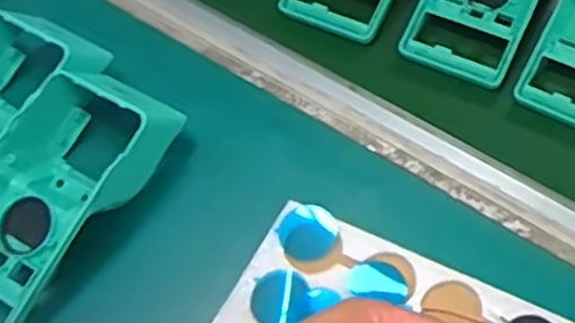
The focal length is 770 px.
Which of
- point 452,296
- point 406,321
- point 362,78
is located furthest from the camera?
point 362,78

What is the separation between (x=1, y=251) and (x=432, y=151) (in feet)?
0.905

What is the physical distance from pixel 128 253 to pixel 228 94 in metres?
0.132

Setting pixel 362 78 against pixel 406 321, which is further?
pixel 362 78

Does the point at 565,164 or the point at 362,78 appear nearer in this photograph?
the point at 565,164

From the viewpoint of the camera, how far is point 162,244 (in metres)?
0.505

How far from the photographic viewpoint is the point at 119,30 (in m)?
0.598

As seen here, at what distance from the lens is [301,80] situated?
56.5 centimetres

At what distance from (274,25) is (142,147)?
192 millimetres

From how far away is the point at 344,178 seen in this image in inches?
20.20

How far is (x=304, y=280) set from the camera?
1.516ft

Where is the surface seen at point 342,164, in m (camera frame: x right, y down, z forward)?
(0.038, 0.002, 0.519)

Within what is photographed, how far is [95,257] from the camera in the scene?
49.5cm

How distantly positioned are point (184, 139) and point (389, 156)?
140 mm

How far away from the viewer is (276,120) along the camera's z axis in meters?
0.542

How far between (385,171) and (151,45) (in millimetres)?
208

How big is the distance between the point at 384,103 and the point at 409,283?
147mm

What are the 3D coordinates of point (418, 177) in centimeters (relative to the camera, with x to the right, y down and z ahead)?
(8.7, 1.0, 50.4)

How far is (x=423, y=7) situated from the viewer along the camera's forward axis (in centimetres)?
56.6

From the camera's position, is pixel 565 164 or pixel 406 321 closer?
pixel 406 321

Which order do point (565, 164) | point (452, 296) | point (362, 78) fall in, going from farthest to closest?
point (362, 78) > point (565, 164) > point (452, 296)

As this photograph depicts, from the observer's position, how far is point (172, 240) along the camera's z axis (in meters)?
0.507

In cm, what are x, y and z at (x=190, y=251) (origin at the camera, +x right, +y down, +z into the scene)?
(-6.1, 5.7, 50.7)
